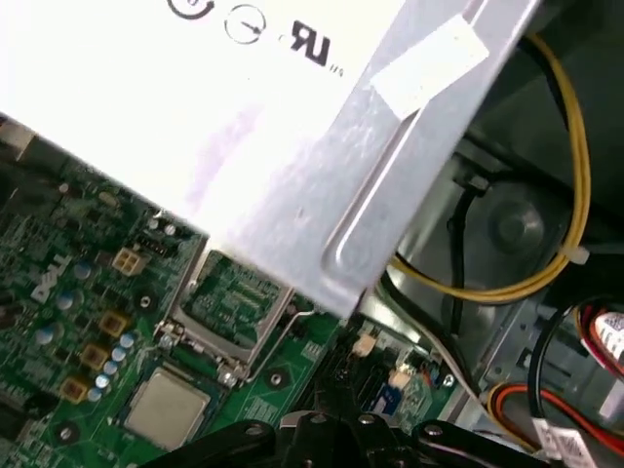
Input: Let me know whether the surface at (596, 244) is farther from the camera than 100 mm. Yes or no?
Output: yes
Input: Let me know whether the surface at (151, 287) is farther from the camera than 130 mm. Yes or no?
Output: yes
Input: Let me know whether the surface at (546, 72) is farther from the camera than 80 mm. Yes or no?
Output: yes
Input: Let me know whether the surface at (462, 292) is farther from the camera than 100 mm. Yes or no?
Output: yes
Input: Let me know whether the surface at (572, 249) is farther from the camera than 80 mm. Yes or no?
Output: yes
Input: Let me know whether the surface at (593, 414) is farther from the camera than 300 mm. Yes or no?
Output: no
